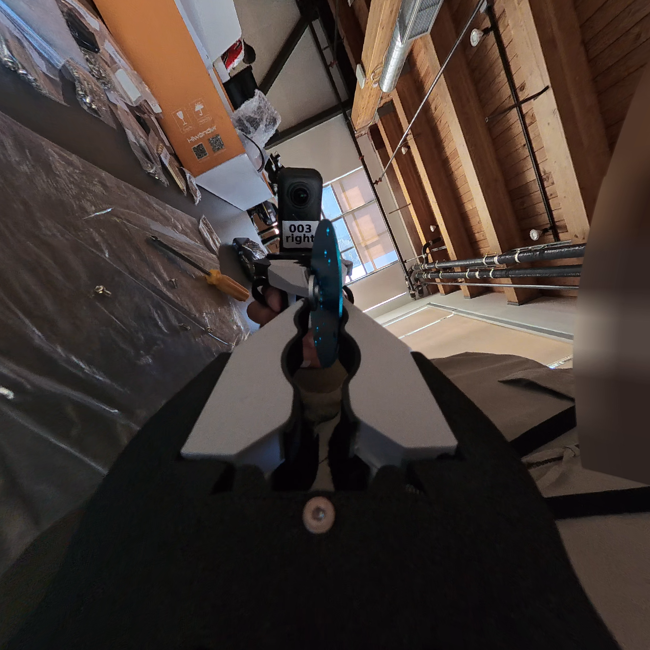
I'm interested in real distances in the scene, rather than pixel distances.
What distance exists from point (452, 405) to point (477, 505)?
26mm

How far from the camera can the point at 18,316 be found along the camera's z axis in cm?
10.4

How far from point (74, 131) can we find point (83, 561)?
0.827ft

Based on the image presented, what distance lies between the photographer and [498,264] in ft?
10.862

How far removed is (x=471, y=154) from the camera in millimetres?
3341

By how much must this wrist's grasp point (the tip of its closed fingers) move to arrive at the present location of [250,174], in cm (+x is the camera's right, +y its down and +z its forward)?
(-12.4, -23.8, 30.3)

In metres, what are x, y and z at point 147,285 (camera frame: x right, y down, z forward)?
(-0.122, -0.027, 0.187)

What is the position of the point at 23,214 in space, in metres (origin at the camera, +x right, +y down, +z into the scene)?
(-0.136, -0.050, 0.123)

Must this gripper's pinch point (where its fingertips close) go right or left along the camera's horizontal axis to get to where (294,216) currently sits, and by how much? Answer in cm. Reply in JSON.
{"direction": "left", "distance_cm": 3.2}

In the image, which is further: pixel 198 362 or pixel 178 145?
pixel 178 145

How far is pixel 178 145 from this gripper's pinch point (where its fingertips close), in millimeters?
355

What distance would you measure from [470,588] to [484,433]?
0.035 meters

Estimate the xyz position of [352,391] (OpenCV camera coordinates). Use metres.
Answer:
(0.008, 0.019, 0.080)

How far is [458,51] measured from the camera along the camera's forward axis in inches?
123.47

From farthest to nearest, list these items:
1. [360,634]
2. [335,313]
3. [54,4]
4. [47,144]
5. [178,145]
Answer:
[178,145], [54,4], [47,144], [335,313], [360,634]

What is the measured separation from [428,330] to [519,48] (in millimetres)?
3263

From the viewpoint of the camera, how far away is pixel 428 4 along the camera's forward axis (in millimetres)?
2624

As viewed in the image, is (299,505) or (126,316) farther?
(126,316)

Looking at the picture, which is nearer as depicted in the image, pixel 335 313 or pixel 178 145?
pixel 335 313

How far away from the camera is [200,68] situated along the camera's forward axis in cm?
33.4

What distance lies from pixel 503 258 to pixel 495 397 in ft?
11.740

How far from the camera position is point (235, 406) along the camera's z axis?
0.246 ft

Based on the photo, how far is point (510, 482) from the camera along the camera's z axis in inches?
2.30

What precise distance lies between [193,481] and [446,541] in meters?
0.050

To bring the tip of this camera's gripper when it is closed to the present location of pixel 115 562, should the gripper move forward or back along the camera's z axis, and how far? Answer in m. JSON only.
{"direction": "back", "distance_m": 0.107}

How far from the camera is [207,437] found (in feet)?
0.220

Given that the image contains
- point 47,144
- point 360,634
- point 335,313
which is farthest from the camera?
point 47,144
